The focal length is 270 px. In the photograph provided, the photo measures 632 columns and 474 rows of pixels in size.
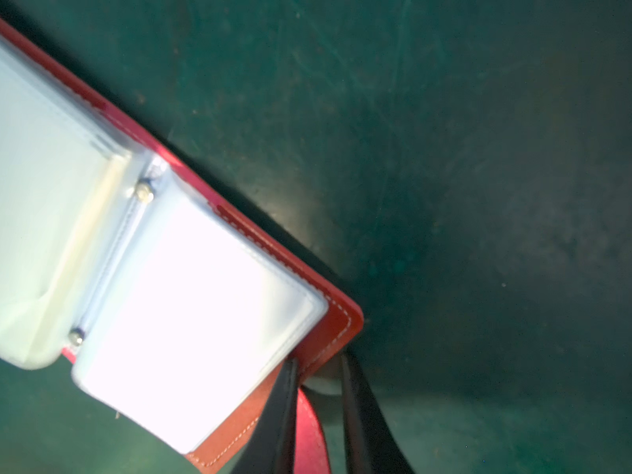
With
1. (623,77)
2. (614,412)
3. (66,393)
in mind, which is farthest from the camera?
(66,393)

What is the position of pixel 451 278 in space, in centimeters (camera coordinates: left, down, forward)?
(-4.1, 1.2, 8.2)

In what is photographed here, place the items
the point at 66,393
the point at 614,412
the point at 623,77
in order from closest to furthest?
the point at 623,77
the point at 614,412
the point at 66,393

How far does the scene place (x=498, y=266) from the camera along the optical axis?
0.079m

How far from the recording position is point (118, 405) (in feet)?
0.347

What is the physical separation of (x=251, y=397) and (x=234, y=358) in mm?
21

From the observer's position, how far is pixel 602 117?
0.064m

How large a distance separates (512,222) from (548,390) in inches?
2.26

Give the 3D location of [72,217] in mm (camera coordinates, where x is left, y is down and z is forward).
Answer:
(75, -6, 80)

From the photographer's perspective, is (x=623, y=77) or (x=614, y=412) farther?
(x=614, y=412)

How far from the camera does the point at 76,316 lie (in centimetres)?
9.7

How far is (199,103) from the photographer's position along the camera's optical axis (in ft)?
0.250

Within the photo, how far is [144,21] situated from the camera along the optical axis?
7.1cm

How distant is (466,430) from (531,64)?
0.111m

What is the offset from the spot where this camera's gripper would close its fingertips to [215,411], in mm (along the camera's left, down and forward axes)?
(38, 15, 7)

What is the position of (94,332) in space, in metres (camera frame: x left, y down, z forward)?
(0.080, 0.032, 0.095)

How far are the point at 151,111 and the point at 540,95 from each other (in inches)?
4.17

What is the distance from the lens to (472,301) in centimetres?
8.4

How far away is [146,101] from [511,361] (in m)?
0.138

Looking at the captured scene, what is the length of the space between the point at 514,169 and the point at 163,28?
0.334 ft

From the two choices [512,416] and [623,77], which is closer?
[623,77]

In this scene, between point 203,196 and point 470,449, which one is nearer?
point 203,196

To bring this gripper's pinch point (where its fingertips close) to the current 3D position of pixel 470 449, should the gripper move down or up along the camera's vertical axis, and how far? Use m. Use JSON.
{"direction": "down", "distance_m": 0.027}

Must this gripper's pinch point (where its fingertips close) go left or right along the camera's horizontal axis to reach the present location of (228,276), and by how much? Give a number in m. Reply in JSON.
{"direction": "left", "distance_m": 0.026}

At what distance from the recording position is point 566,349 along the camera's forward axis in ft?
0.277

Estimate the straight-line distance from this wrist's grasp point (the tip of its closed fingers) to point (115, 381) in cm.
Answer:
7.5

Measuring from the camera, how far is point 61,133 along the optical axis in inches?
2.85
